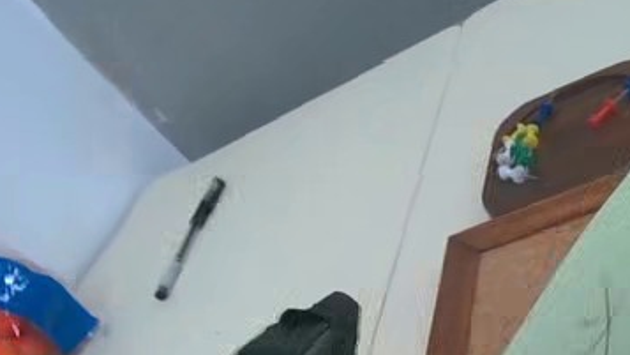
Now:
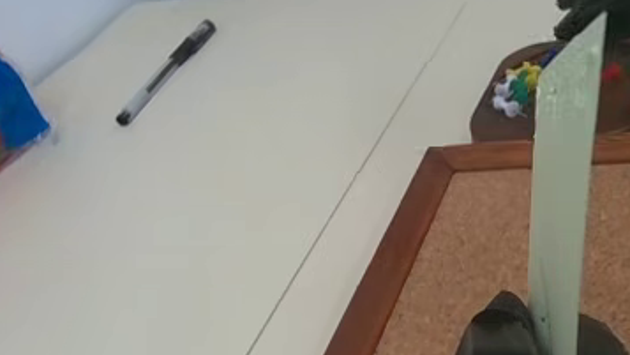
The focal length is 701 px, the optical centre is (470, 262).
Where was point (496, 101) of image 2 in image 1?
[501, 171]
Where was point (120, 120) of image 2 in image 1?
[159, 296]
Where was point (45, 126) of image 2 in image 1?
[93, 322]
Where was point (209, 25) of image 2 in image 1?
[218, 182]
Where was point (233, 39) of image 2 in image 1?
[245, 189]
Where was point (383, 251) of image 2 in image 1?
[433, 354]
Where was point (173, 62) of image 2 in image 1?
[194, 227]
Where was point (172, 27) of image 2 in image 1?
[189, 192]
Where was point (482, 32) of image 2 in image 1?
[471, 109]
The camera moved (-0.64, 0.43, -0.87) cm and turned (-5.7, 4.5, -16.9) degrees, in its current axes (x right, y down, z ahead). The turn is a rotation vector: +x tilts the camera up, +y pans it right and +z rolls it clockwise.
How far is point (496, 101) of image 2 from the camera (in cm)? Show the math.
Match in image 1: (501, 171)
Lens distortion: small
Without the rotation = (501, 171) rotated by (5.7, -4.5, 16.9) degrees = (483, 105)
Shift in x = 483 − 496 = -13 px
Pixels from centre = 483 − 470 = 13 px
Depth = (focal length × move right − pixels from centre × move ahead) / shift = (701 × (-0.64) − 13 × (-0.87)) / (-13) = (-448.64 − (-11.31)) / (-13) = -437.33 / (-13) = 33.6 cm
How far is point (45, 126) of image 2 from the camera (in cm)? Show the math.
Match in image 1: (93, 322)
Lens distortion: too large to triangulate
Depth ≈ 50.3 cm
